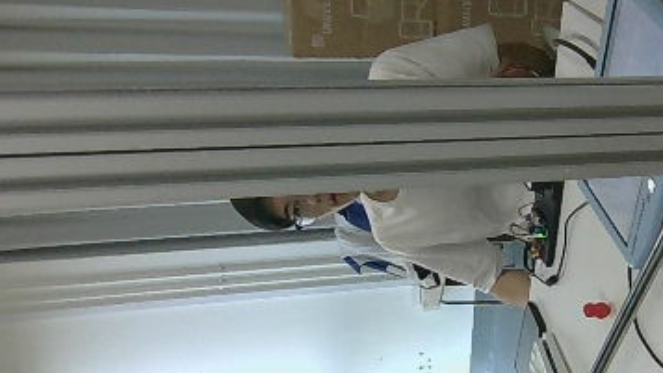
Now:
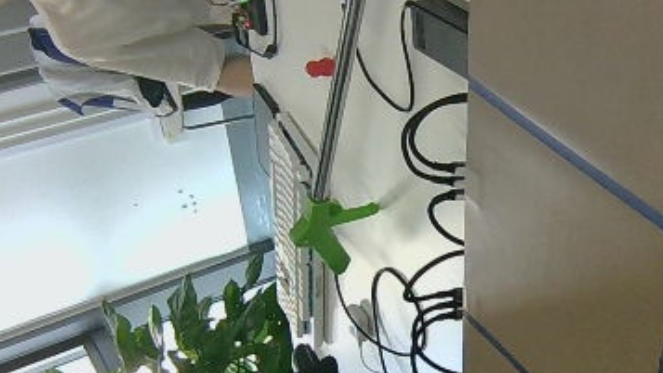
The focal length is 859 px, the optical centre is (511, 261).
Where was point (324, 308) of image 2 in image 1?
out of view
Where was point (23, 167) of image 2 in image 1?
[299, 308]
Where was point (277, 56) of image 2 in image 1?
[556, 286]
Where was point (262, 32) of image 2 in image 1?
[548, 264]
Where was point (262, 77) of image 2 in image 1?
[537, 297]
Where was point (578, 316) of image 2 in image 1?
out of view
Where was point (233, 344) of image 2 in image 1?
out of view
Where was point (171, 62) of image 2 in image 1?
[458, 265]
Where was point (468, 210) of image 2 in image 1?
out of view
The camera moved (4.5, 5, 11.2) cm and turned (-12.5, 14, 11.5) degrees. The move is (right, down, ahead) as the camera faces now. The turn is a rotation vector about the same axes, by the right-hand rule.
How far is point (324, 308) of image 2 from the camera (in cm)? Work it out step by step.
Same point in image 1: out of view, so can't triangulate
Depth by eye ≈ 138.1 cm
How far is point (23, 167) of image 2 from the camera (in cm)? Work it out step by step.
Same point in image 1: (299, 308)
Lens distortion: small
Corrected for the turn = (299, 308) rotated by (12.5, -14, -11.5) degrees = (51, 184)
Parallax in x = 51 - 23 = 28 px
Pixels from centre = 51 - 511 = -460 px
Depth = (focal length × move right - pixels from centre × move ahead) / parallax = (859 × 4.5 - (-460) × 11.2) / 28 = (3865.5 - (-5152)) / 28 = 9017.5 / 28 = 322.1 cm
